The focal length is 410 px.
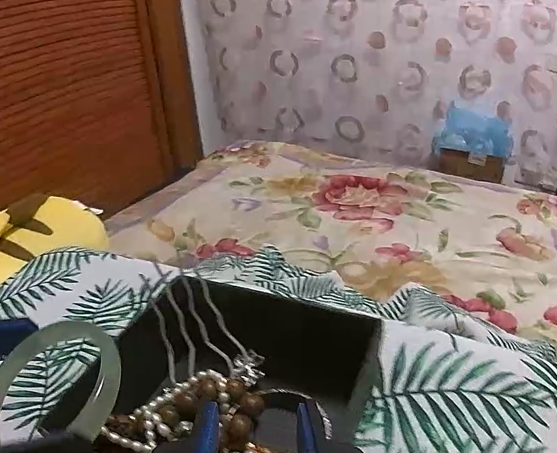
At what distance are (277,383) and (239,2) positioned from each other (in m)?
2.159

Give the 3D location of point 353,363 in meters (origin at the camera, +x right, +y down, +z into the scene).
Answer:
(0.040, 0.070, 0.201)

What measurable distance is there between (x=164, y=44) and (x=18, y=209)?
0.876 m

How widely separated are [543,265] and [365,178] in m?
0.598

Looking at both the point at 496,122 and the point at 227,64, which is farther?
the point at 227,64

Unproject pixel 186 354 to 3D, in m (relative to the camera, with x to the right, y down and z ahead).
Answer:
(-0.054, 0.074, 0.225)

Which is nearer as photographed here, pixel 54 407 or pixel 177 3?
pixel 54 407

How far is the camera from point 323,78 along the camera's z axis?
6.484 feet

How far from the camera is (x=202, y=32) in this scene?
6.853 ft

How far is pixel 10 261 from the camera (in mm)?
583

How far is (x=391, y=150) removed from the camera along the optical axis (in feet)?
6.566

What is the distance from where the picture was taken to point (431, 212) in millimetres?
1040

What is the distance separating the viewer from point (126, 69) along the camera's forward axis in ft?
3.700

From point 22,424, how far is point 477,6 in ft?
6.762

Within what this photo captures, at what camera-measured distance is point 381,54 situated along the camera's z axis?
180.9 centimetres

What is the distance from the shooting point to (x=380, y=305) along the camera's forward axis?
64.4 centimetres

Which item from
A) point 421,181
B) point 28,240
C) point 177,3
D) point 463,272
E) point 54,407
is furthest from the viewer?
point 177,3

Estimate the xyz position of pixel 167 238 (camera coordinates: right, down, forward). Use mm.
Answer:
(-257, 22, 921)

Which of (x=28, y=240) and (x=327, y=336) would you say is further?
(x=28, y=240)

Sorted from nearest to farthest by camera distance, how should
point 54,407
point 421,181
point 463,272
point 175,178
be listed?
point 54,407, point 463,272, point 421,181, point 175,178

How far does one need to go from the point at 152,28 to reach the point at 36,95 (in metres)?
0.490

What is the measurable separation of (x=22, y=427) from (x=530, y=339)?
0.727 meters

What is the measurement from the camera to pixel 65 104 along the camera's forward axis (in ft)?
3.093
